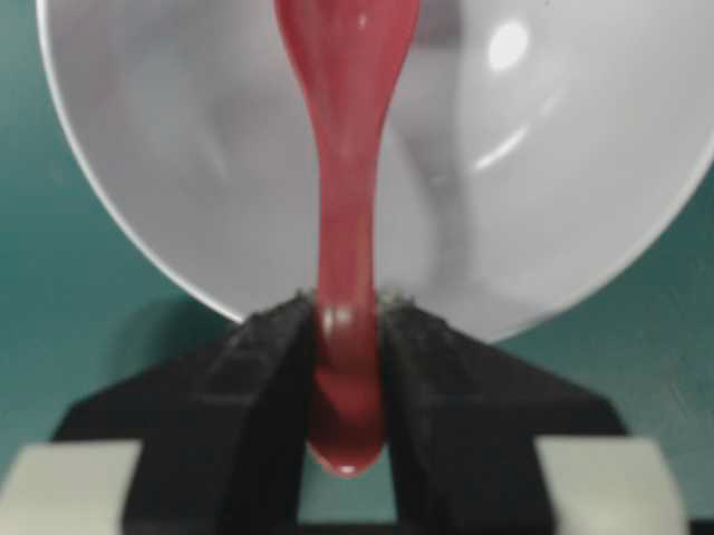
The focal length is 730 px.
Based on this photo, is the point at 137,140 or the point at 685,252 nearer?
the point at 137,140

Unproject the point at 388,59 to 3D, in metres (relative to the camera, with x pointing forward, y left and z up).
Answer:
(0.166, -0.008, 0.050)

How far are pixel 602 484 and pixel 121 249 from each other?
0.647 feet

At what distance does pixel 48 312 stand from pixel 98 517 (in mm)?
196

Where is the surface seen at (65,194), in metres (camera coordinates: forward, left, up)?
(0.238, 0.094, 0.028)

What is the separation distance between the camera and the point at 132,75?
182 millimetres

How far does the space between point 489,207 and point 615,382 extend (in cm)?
7.9

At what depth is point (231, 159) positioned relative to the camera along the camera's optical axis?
0.653ft

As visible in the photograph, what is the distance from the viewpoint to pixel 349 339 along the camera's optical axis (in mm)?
153

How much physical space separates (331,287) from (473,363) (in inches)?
2.26

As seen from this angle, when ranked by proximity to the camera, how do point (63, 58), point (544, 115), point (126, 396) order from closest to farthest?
point (126, 396), point (63, 58), point (544, 115)

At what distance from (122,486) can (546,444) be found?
4.5cm

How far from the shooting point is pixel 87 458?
7.6cm

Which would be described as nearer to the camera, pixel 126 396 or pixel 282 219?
pixel 126 396

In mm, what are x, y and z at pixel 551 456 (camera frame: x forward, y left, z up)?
(77, -21, -19)

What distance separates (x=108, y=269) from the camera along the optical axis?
24.1 cm

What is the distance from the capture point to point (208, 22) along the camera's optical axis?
198 millimetres

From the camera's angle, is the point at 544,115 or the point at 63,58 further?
the point at 544,115

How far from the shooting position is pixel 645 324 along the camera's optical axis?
0.225m

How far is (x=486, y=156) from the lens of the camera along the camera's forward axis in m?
0.202

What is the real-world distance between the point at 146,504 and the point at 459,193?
0.480 feet

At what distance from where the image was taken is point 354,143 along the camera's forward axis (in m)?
0.162

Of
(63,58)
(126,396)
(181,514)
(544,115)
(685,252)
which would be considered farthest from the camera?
(685,252)
